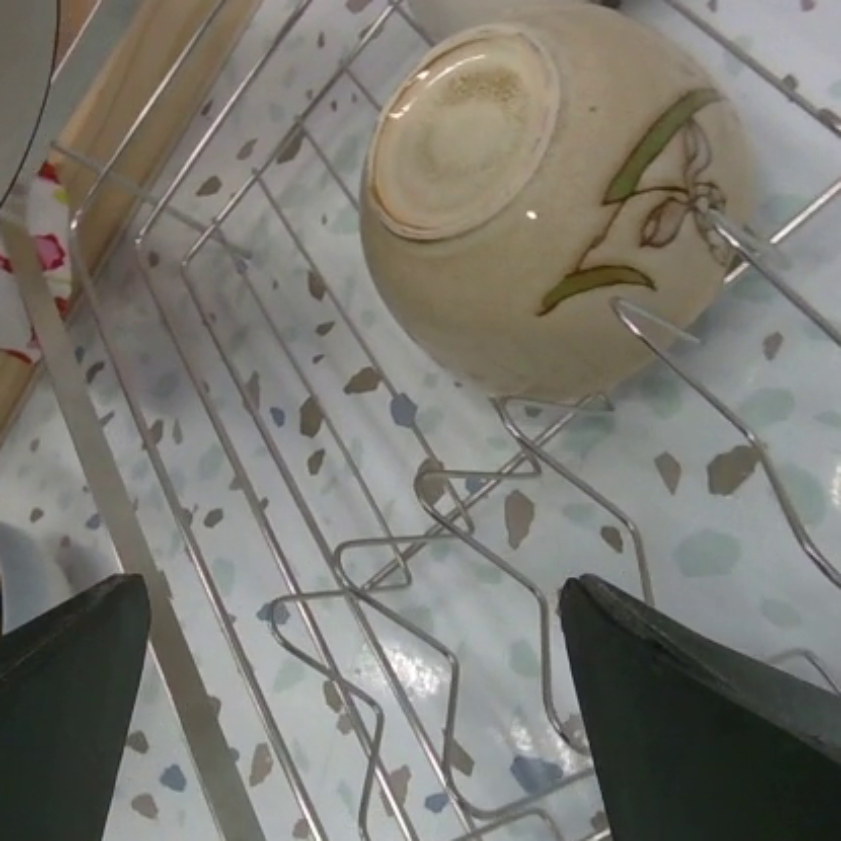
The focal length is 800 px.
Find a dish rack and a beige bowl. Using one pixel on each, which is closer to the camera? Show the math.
Dish rack: at (357, 531), depth ≈ 33.2 cm
Beige bowl: at (552, 153), depth ≈ 19.2 cm
Depths: 19.2 < 33.2
Closer to the camera: beige bowl
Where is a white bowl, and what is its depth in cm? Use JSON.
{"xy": [33, 582], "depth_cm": 39.8}
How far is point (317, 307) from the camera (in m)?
0.361
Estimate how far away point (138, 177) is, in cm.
44.1
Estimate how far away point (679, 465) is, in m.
0.254
